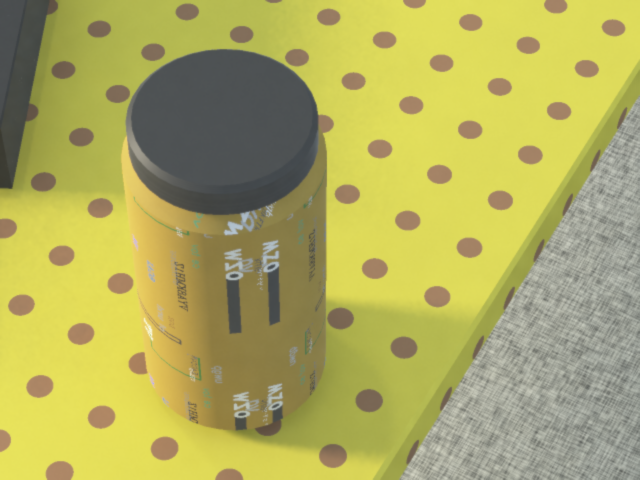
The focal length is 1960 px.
the jar located at [228, 236] range from camera ... 653 millimeters
line length the jar located at [228, 236] to the spot at pixel [433, 165] ... 202 millimeters
the spot at pixel [303, 267] z-depth ... 687 millimeters
camera depth of the spot at pixel [433, 165] ... 836 millimeters
camera depth of the spot at pixel [293, 350] ... 720 millimeters
far object the spot at pixel [3, 193] vs the spot at pixel [320, 167] ... the spot at pixel [3, 193]
lens-to-spot at pixel [134, 161] distance ... 654 millimeters
